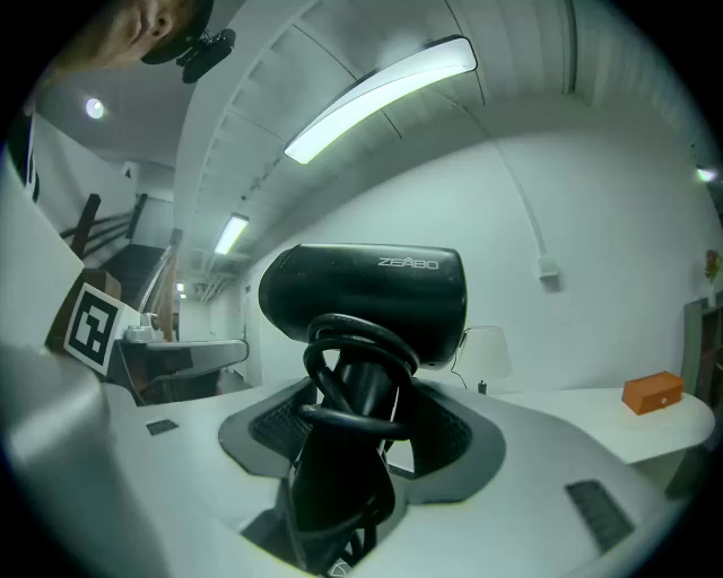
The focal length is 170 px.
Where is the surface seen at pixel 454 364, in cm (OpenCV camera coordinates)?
(35.6, 27.6, 57.7)

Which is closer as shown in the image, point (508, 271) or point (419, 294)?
point (419, 294)

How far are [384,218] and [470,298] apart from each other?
2.523ft

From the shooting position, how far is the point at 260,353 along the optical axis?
7.104ft

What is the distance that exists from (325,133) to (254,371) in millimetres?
3039

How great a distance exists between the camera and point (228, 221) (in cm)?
146.4

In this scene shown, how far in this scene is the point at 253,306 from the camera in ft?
7.872

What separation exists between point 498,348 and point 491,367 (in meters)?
0.069

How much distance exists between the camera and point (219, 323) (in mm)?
3622

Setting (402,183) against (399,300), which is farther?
(402,183)

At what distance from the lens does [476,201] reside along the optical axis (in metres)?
0.785

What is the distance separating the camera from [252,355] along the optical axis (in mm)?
2351

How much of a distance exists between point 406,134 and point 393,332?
166.9 centimetres

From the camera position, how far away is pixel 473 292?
77.5cm

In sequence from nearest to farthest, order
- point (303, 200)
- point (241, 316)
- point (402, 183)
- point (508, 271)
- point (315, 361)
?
point (315, 361)
point (508, 271)
point (402, 183)
point (303, 200)
point (241, 316)

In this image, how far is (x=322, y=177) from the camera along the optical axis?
1516mm

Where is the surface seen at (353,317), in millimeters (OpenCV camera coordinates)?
(-4, 13, 87)
